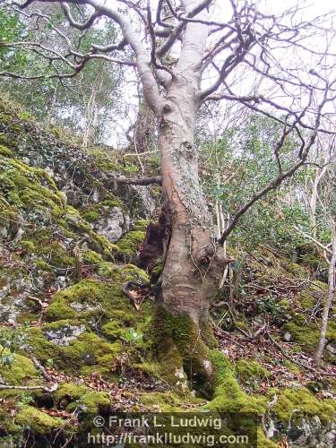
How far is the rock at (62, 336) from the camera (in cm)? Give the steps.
Edge pixels: (46, 339), (86, 329)
Physical size ≈ 37.2 cm
Apparent size = sqrt((86 - 46)^2 + (339 - 329)^2) = 41 px
Focal length ≈ 390 px
Distance from the camera = focal length * physical size / apparent size = 390 * 37.2 / 41 = 353.9 cm
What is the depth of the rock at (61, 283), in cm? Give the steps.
Edge pixels: (61, 275), (61, 289)
Physical size ≈ 17.5 cm
Apparent size = 289 - 275 = 14 px
Distance from the camera = focal length * physical size / apparent size = 390 * 17.5 / 14 = 487.5 cm
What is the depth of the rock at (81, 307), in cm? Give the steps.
Edge pixels: (69, 305), (95, 309)
Physical size ≈ 27.1 cm
Apparent size = sqrt((95 - 69)^2 + (309 - 305)^2) = 26 px
Distance from the camera = focal length * physical size / apparent size = 390 * 27.1 / 26 = 406.5 cm
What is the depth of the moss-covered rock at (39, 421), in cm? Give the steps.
Edge pixels: (17, 409), (59, 427)
Physical size ≈ 27.8 cm
Apparent size = sqrt((59 - 17)^2 + (427 - 409)^2) = 46 px
Distance from the camera = focal length * physical size / apparent size = 390 * 27.8 / 46 = 235.7 cm
